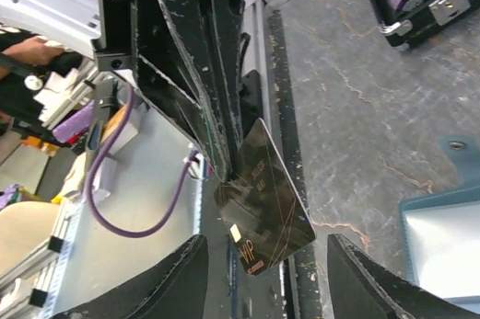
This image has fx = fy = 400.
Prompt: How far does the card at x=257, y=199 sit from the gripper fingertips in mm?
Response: 36

